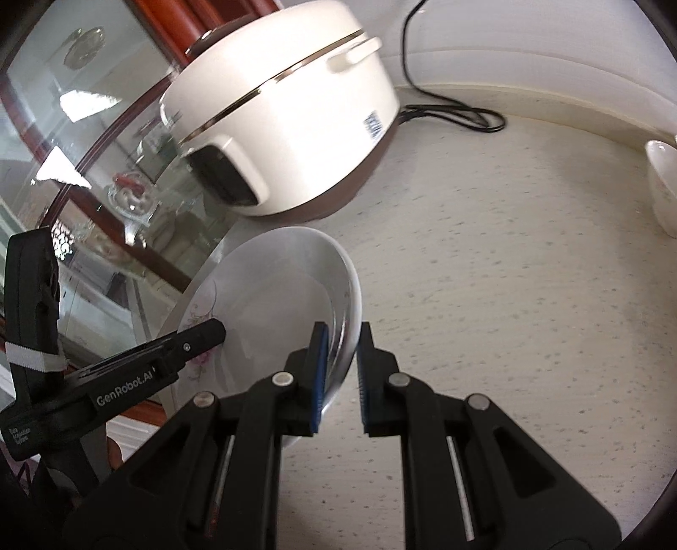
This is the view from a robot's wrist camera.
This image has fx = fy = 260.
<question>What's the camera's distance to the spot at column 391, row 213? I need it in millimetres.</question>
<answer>249 millimetres</answer>
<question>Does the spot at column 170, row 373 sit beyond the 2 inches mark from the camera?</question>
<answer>yes</answer>
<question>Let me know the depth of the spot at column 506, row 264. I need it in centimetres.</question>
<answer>17.2 centimetres</answer>
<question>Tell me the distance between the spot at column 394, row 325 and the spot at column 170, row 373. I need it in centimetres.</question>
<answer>15.9 centimetres</answer>
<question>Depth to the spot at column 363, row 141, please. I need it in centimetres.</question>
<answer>22.8 centimetres</answer>
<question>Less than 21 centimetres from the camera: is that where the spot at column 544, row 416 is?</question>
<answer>yes</answer>
